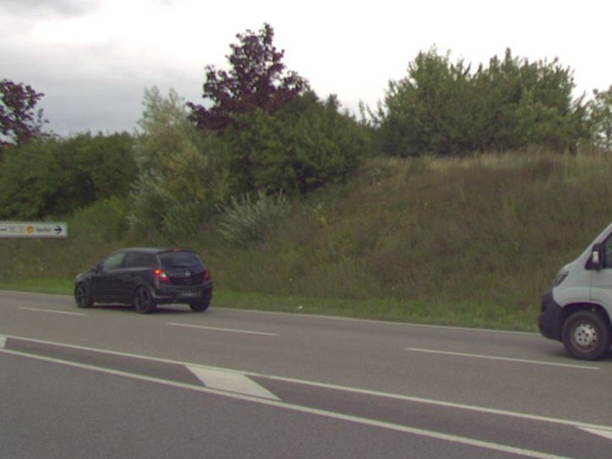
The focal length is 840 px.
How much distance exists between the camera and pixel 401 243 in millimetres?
24437

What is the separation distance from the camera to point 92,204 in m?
42.5

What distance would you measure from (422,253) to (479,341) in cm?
945

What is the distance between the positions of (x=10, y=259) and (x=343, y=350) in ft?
103

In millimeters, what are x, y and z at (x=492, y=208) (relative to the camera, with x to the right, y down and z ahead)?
(5429, -601, 24090)

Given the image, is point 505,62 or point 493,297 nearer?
point 493,297

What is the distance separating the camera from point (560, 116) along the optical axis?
3383 centimetres

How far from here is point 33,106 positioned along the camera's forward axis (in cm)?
4837

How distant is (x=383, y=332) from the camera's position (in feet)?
51.0

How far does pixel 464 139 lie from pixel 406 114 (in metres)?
3.65

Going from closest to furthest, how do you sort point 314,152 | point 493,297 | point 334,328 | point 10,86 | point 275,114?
point 334,328, point 493,297, point 314,152, point 275,114, point 10,86

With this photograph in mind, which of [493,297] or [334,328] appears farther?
[493,297]

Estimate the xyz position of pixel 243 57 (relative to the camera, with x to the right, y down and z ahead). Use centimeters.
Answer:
(-222, -615, 3145)

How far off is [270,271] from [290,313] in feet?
18.0

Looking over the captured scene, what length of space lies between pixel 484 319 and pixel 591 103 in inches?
557

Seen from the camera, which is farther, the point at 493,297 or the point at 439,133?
the point at 439,133

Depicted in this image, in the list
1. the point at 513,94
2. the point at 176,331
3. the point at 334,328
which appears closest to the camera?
the point at 176,331

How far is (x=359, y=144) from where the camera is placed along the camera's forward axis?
102 feet

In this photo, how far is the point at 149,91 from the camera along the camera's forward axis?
34790 millimetres

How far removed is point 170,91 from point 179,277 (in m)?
17.2

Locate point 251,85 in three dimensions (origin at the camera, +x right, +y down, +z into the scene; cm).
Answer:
(-205, -544, 3314)

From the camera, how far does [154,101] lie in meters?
34.4

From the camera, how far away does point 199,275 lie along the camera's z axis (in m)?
19.0
